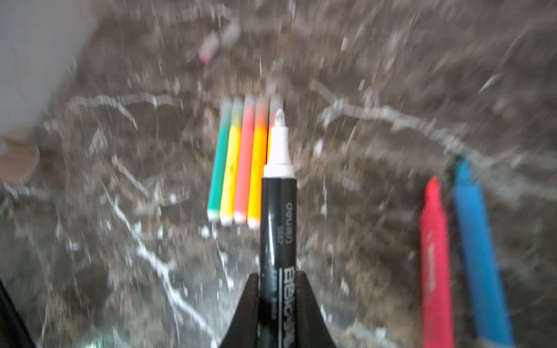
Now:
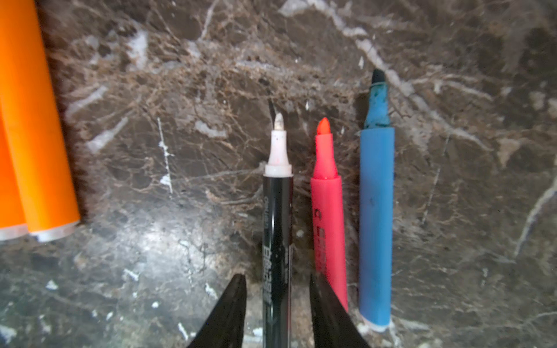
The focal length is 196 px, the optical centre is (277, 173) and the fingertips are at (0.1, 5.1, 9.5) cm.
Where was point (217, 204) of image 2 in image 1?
[352, 226]
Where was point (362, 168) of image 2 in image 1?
[458, 213]
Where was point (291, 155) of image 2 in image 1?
[402, 201]
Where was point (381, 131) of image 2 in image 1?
[470, 188]
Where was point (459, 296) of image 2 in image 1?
out of view
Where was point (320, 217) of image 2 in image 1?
[427, 239]
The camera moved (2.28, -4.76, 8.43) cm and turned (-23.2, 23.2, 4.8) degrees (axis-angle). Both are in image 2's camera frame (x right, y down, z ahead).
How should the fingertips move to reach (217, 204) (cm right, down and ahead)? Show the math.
Match in image 1: (352, 226)
Lens distortion: small
With the camera's turn undone = (352, 226) rotated by (23.2, -23.2, -4.8) degrees = (268, 141)
Parallax in y = 141 - 204 = -63 px
Pixels from centre = 141 - 173 = -32 px
Depth = (focal length · move down - pixels from centre · move ahead) / parallax = (196 · (-4.76) - (-32) · 8.43) / (-63) = (-932.96 - (-269.76)) / (-63) = -663.2 / (-63) = 10.5 cm
Right of the camera = (x - centre x) · depth / focal length = (217 - 277) · 10.5 / 196 = -3.2 cm
Down from the camera = (y - centre y) · depth / focal length = (204 - 173) · 10.5 / 196 = 1.7 cm
Offset = (right, down, depth) - fingertips = (-3.2, 1.7, 10.5) - (0.1, 5.1, 9.5) = (-3.3, -3.4, 1.0) cm
Would the fingertips close on that exact spot? no
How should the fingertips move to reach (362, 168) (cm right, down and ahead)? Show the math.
Match in image 1: (458, 213)
Lens distortion: small, but non-square pixels can throw off triangulation
Estimated depth ≈ 9.7 cm
Right of the camera = (x - centre x) · depth / focal length = (362 - 277) · 9.7 / 196 = 4.2 cm
Down from the camera = (y - centre y) · depth / focal length = (168 - 173) · 9.7 / 196 = -0.2 cm
Offset = (right, down, depth) - fingertips = (4.2, -0.2, 9.7) - (0.1, 5.1, 9.5) = (4.1, -5.3, 0.2) cm
Would the fingertips close on that exact spot? no
